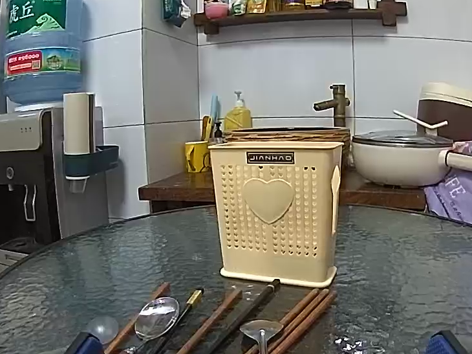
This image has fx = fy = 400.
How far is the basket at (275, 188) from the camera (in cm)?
44.7
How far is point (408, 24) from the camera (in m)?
1.22
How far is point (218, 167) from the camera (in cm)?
43.8
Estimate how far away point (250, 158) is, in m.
0.42
